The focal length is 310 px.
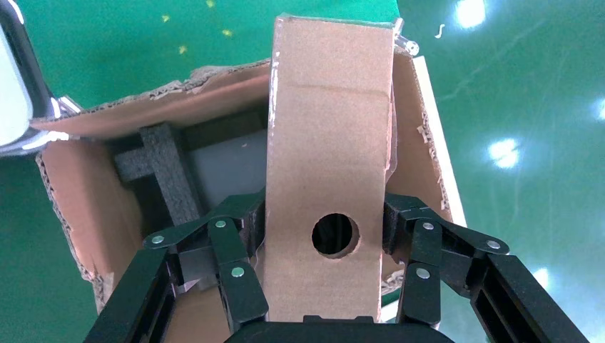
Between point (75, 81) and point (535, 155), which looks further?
point (535, 155)

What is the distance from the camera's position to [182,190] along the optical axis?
47.5 centimetres

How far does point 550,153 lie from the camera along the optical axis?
66.5 cm

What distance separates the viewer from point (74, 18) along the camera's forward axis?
0.453 meters

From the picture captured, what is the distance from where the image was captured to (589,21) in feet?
2.099

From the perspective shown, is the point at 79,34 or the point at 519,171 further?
the point at 519,171

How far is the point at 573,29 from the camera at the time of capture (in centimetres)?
63.6

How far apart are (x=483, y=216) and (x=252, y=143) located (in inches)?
19.82

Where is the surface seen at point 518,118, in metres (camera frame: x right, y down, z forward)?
(0.444, -0.116, 0.641)

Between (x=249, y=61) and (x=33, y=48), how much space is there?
30.9 cm

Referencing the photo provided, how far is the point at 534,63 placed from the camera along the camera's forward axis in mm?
632

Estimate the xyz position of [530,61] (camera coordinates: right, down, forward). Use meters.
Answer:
(0.462, -0.231, 0.630)

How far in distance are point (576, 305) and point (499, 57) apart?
0.614 metres

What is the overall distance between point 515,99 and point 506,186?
181mm

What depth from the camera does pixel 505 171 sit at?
25.67 inches

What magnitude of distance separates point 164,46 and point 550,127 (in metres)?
0.769

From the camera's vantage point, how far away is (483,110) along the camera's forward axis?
62.5cm

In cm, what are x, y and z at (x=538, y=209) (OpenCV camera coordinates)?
(51.5, 7.5, 67.9)

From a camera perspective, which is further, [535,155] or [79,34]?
[535,155]

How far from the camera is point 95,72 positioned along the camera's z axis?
0.465m

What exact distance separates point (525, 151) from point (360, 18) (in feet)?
1.460
